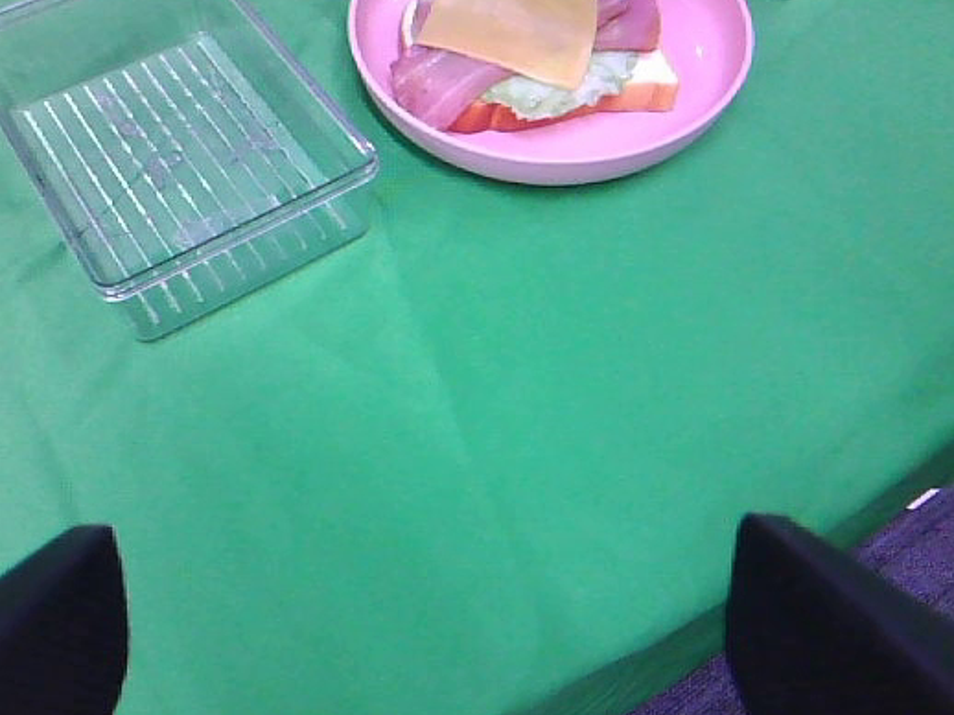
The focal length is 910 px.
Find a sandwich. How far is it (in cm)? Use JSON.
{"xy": [531, 34], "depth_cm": 46.1}
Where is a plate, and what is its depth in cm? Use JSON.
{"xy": [708, 35], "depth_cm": 49.5}
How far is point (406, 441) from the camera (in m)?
0.38
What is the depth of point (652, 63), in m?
0.47
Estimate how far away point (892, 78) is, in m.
0.50
